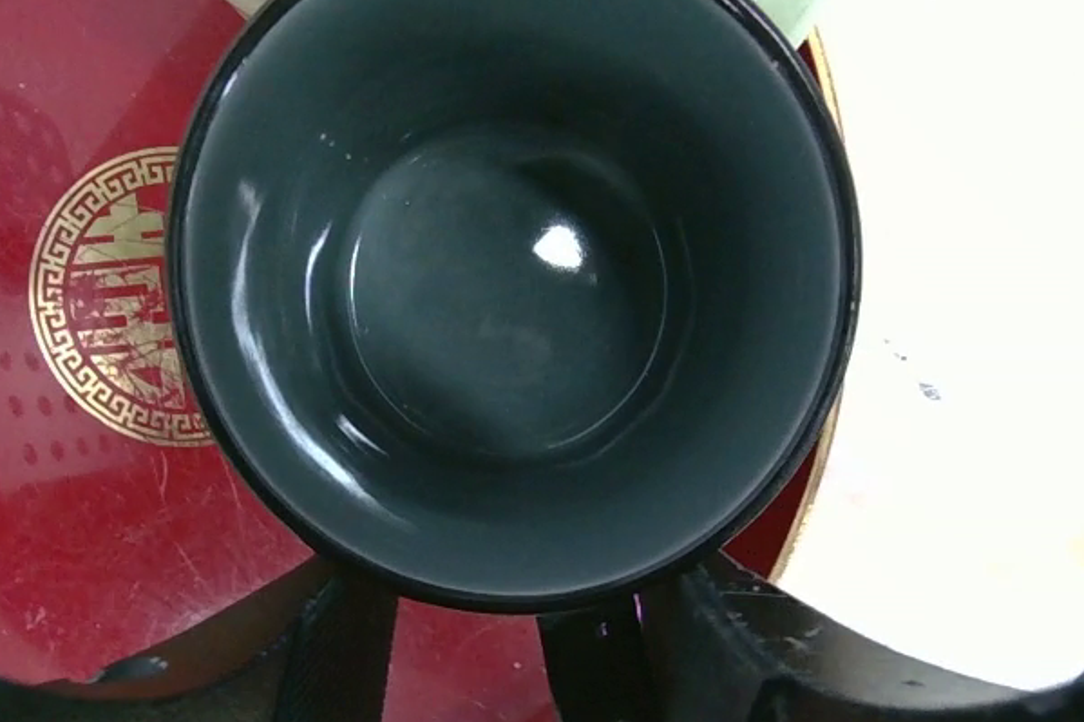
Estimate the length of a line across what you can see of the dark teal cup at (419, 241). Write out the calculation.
Actual size ≈ 8.1 cm
Edge pixels: (195, 118), (803, 453)
Size in the image = √((803 - 195)² + (453 - 118)²) = 694 px
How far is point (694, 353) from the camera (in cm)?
10.6
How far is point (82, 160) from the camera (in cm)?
18.0
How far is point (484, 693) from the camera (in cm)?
19.8
